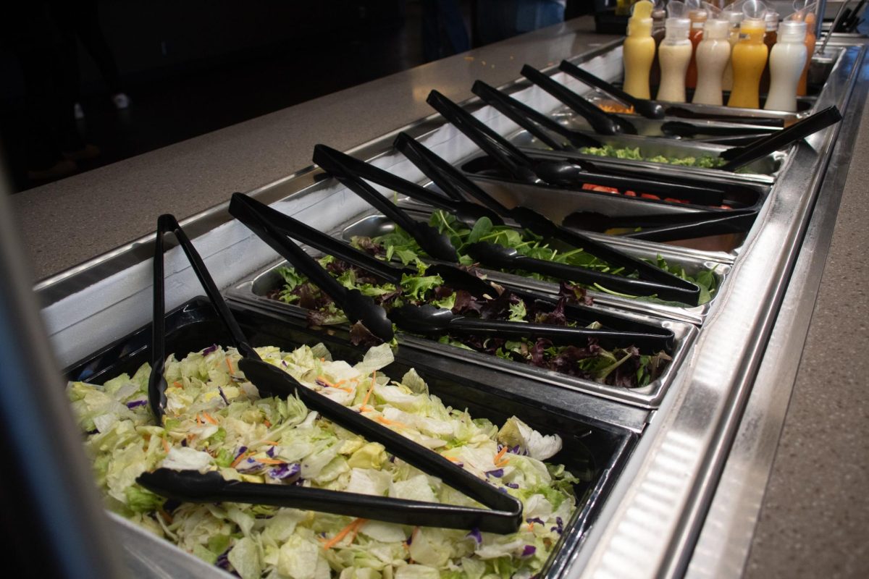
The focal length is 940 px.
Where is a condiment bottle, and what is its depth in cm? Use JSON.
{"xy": [786, 66], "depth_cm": 192.6}
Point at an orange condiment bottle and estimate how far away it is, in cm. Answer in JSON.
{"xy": [694, 42], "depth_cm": 212.0}
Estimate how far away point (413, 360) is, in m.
1.16
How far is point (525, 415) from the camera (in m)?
1.10
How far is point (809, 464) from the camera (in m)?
0.89
